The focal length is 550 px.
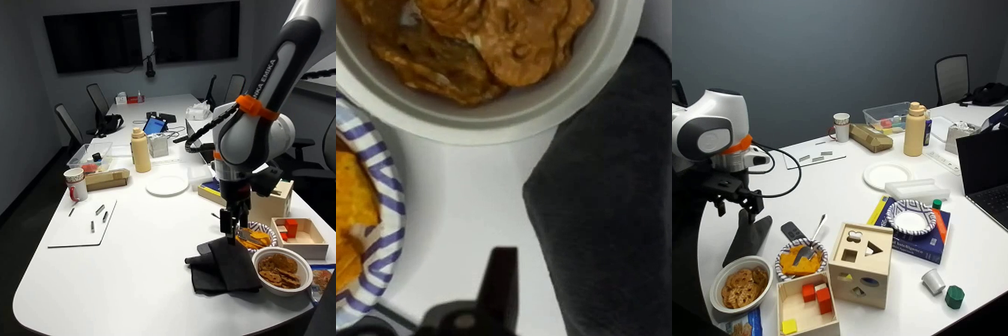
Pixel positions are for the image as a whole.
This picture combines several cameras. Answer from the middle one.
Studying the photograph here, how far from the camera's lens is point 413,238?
0.32m

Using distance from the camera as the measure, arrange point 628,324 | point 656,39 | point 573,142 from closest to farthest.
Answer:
1. point 628,324
2. point 573,142
3. point 656,39

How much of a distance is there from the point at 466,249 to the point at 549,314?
6.5 cm

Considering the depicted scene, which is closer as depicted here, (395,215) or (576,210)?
(576,210)

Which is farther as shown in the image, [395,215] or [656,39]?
[656,39]

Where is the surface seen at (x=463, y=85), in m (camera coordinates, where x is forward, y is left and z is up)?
(0.268, 0.018, 0.039)

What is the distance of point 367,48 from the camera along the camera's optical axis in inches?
10.52

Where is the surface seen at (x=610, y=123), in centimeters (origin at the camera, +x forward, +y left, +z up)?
(22.6, -4.4, 1.8)

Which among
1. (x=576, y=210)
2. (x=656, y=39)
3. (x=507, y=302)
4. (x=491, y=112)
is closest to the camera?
(x=507, y=302)

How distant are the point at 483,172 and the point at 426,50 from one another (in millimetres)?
73

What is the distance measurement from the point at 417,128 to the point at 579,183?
0.08 m

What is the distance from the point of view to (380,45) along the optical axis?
10.53 inches

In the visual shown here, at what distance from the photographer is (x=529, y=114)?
256 millimetres

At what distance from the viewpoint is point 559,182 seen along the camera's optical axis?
0.696 feet

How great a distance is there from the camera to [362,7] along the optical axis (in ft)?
0.82

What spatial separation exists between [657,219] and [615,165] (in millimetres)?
26

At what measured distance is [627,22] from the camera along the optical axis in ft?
0.82

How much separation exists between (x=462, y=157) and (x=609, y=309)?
15.3cm

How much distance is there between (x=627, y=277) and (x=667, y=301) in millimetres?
18

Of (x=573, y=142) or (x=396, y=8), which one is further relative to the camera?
(x=396, y=8)

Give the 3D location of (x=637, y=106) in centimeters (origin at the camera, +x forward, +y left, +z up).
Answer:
(23.0, -5.6, 2.6)

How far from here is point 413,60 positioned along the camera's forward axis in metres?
0.27

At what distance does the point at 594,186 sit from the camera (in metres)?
0.21
